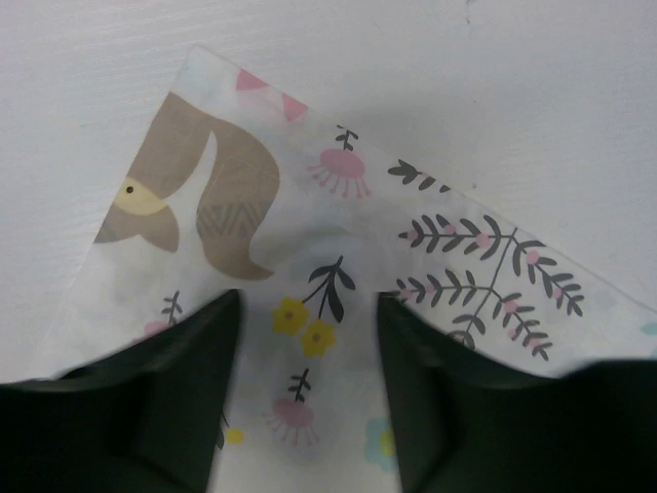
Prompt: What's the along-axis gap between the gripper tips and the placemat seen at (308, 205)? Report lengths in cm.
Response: Roughly 3 cm.

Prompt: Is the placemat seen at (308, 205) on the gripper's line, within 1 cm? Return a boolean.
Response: False

